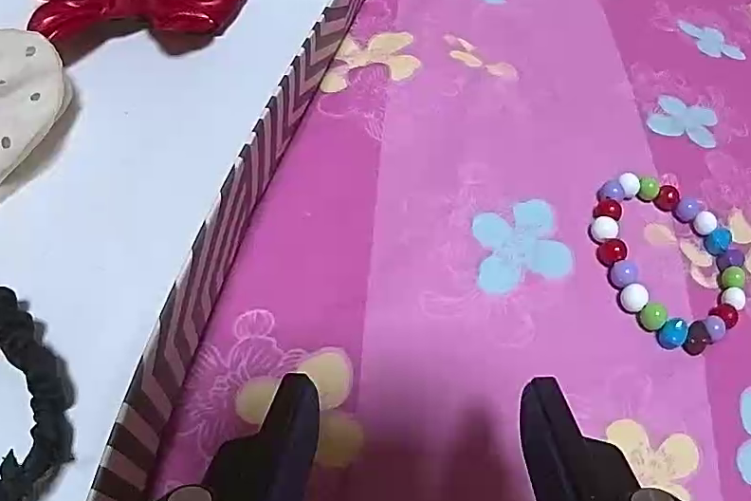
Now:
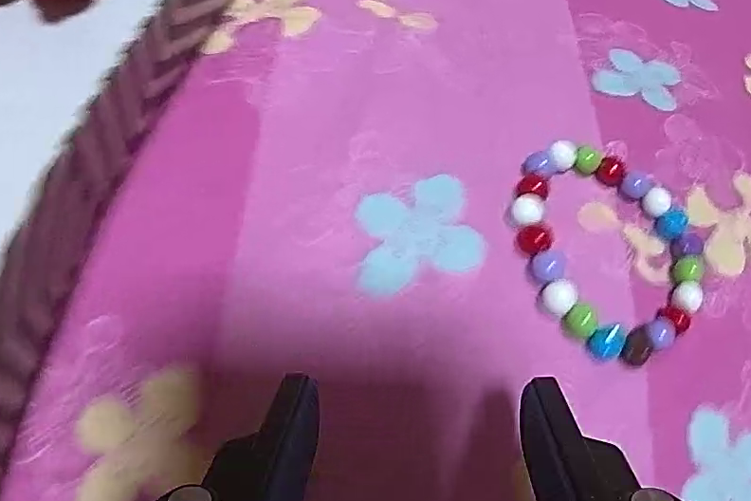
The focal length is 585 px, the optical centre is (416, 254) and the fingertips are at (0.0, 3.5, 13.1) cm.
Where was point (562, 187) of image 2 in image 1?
[630, 210]
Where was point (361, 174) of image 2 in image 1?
[470, 197]
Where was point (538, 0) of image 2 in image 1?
[596, 53]
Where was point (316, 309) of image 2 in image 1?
[443, 306]
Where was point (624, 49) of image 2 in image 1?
[670, 95]
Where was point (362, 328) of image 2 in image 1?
[481, 322]
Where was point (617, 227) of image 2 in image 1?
[675, 243]
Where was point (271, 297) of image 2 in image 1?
[405, 296]
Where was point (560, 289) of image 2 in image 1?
[635, 291]
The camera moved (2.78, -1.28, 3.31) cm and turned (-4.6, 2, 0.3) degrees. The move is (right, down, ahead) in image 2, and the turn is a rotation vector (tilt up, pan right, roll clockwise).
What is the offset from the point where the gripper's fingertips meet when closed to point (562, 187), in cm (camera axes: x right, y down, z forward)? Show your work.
Same point in image 1: (630, 210)
Lens distortion: too large to triangulate
Estimated depth ≈ 18.2 cm
Right of the camera ≈ 4.7 cm
Down from the camera ≈ -2.1 cm
Offset = (right, down, depth) − fingertips = (4.7, -2.1, 18.2) − (0.0, 3.5, 13.1) = (4.7, -5.6, 5.1) cm
If I closed now, would that point be between the fingertips? no
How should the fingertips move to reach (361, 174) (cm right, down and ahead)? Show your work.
Same point in image 1: (470, 197)
Lens distortion: small
With the camera's turn undone = (470, 197) rotated by (4.6, -2, -0.3) degrees = (450, 149)
Parallax in x = 450 − 361 = 89 px
Pixels from centre = 450 − 416 = 34 px
Depth = (focal length × move right − pixels from centre × move ahead) ÷ parallax = (585 × 2.78 − 34 × 3.31) ÷ 89 = (1626.3 − 112.54) ÷ 89 = 1513.76 ÷ 89 = 17.0 cm
Right of the camera = (x − centre x) × depth ÷ focal length = (361 − 416) × 17.0 ÷ 585 = -1.6 cm
Down from the camera = (y − centre y) × depth ÷ focal length = (174 − 254) × 17.0 ÷ 585 = -2.3 cm
Offset = (right, down, depth) − fingertips = (-1.6, -2.3, 17.0) − (0.0, 3.5, 13.1) = (-1.6, -5.8, 3.9) cm
If I closed now, would that point be between the fingertips? no
